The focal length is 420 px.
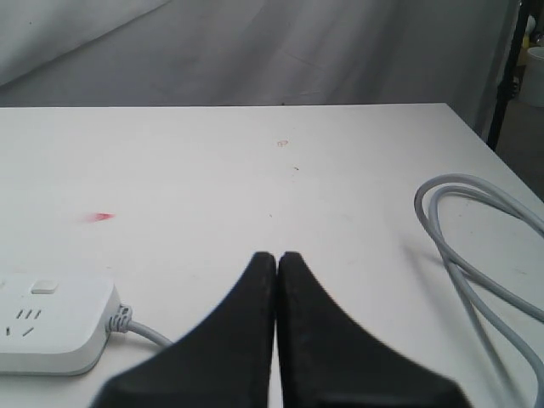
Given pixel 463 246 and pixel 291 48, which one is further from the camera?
pixel 291 48

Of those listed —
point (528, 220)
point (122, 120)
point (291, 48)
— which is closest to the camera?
point (528, 220)

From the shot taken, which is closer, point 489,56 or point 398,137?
point 398,137

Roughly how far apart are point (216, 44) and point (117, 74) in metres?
0.222

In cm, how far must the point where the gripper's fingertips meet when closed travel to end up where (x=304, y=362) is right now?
5.8

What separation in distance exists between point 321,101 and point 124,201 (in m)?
0.627

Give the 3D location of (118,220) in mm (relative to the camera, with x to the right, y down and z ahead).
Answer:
(-155, 33, 428)

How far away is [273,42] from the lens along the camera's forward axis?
0.902 metres

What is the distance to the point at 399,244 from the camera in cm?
40.2

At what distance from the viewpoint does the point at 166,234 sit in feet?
1.344

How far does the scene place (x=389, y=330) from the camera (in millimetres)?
321

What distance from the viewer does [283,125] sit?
24.21 inches

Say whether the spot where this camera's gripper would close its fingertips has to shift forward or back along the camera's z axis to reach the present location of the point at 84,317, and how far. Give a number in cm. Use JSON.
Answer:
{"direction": "forward", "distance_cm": 17.4}

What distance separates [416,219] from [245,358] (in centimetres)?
40.0

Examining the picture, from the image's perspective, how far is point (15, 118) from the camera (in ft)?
2.055

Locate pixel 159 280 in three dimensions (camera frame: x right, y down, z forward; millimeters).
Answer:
(-96, 79, 360)

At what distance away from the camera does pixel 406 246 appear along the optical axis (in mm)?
398

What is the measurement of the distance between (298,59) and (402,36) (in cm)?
22.8

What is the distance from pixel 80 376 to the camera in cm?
28.6

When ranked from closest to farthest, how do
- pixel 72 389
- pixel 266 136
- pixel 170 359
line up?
1. pixel 170 359
2. pixel 72 389
3. pixel 266 136

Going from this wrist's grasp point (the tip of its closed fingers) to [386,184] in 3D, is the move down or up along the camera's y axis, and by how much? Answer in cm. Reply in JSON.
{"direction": "up", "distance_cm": 3.8}

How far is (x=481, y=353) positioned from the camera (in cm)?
30.5

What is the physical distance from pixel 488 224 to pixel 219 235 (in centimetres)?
27.0

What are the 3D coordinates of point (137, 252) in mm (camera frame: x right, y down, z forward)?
(-124, 60, 388)

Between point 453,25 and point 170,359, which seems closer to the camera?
point 170,359

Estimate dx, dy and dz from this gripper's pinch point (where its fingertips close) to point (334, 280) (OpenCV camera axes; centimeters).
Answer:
(5.3, 4.7, 24.1)

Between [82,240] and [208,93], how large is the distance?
60.8 centimetres
